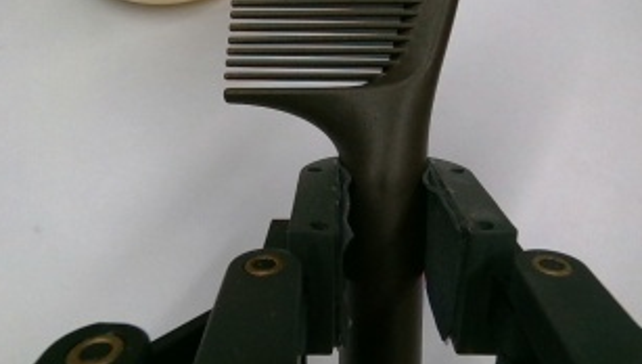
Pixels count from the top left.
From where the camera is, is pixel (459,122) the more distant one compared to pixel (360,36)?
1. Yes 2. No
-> 1
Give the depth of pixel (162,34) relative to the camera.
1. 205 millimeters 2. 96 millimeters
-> 1
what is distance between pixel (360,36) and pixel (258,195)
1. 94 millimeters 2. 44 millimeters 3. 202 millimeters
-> 1
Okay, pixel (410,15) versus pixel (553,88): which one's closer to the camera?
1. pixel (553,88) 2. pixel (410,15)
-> 2
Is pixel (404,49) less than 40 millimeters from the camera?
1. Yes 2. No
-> 2
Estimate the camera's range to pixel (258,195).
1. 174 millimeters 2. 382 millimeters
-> 1
